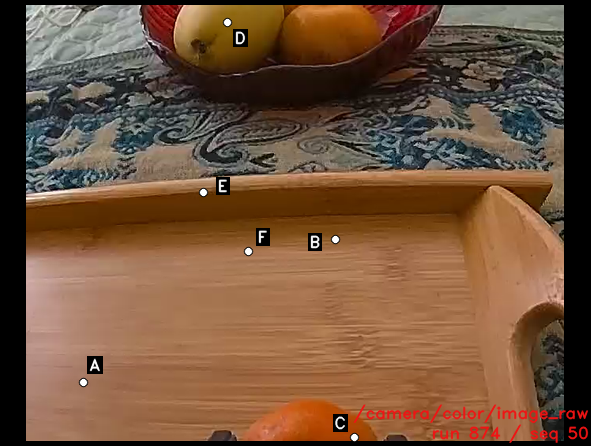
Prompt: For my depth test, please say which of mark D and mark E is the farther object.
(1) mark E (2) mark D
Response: 2

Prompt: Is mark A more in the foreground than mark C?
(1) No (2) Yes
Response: 1

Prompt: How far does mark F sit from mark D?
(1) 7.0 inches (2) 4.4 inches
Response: 1

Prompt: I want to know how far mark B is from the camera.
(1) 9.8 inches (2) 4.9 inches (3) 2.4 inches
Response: 1

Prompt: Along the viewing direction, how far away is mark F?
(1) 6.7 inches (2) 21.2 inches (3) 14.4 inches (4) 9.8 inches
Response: 4

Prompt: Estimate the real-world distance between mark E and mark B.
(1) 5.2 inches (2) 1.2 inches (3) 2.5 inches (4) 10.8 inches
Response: 3

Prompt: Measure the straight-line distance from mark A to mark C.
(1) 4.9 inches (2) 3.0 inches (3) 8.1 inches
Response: 1

